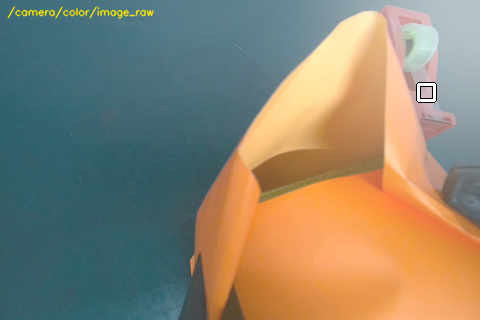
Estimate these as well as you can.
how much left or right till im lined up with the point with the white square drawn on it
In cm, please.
Centering the tool tip on the point with the white square drawn on it calls for a sideways translation of 23.7 cm right.

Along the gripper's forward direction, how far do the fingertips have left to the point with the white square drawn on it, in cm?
Projected onto the approach axis, the distance from the fingertips to the point with the white square drawn on it comes to 17.0 cm.

